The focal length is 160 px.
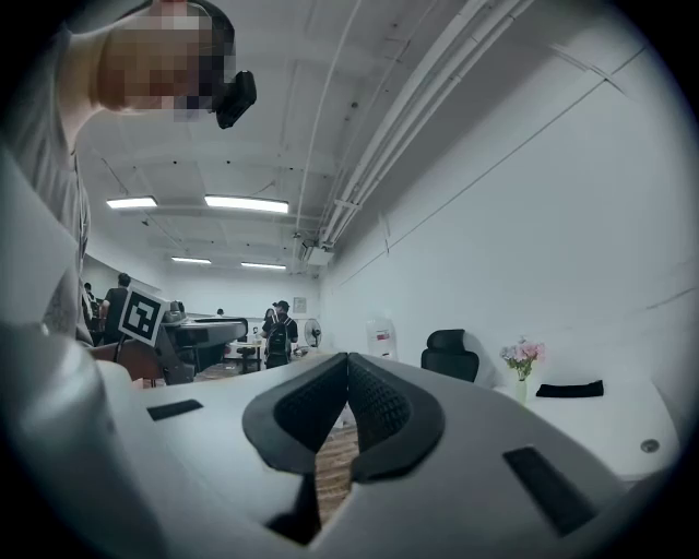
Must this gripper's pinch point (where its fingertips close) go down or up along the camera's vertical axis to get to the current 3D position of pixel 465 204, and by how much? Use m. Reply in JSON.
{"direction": "up", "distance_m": 0.587}

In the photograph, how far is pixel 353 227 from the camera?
10.241ft

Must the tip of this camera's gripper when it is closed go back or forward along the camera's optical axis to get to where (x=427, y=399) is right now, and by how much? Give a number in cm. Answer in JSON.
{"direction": "back", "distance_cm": 4.9}

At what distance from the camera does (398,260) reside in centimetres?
182.1

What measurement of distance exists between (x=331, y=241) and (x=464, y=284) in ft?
7.84

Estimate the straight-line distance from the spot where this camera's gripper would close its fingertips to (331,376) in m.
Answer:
0.02

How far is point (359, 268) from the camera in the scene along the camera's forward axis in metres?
2.75

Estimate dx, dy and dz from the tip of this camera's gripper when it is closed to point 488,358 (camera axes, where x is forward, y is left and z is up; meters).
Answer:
(0.703, -0.888, -0.480)

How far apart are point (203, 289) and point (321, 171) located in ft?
16.72

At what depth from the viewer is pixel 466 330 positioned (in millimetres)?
998

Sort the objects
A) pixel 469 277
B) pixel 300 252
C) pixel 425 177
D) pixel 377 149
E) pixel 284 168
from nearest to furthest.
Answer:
pixel 469 277 → pixel 377 149 → pixel 425 177 → pixel 284 168 → pixel 300 252

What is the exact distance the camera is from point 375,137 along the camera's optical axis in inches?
47.31

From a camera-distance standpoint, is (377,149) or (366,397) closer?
(366,397)

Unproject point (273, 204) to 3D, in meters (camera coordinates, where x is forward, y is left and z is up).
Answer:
(1.995, 1.032, 0.946)

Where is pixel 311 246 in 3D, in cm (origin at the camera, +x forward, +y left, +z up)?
(342.2, 82.9, 62.2)

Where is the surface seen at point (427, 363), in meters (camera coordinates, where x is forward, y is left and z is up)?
(1.168, -0.615, -0.704)

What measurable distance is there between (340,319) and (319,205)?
2.39 metres

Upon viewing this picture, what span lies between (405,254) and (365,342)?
4.757ft

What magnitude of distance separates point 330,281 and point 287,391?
432.8 centimetres

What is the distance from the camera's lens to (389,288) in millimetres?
1943

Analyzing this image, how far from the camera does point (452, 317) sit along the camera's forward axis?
1.12m

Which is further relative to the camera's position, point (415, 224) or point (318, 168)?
point (318, 168)

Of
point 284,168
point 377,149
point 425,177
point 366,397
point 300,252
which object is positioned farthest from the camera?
point 300,252

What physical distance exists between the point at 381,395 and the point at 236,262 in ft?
18.59

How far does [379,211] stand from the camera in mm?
2248

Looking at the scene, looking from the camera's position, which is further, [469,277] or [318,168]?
[318,168]

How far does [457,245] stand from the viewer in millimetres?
1129
